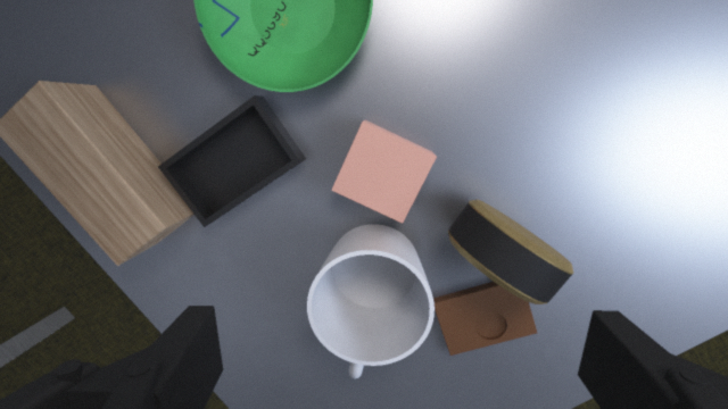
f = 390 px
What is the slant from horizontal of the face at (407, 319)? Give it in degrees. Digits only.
86
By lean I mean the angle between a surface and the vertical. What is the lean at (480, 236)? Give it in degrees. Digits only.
40
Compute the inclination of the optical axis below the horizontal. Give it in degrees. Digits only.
76
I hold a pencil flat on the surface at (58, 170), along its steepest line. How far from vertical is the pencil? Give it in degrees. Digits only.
90
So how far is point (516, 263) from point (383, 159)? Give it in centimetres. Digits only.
11.4
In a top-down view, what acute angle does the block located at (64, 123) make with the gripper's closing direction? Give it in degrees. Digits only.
53
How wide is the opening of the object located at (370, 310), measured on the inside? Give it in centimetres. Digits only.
8.1
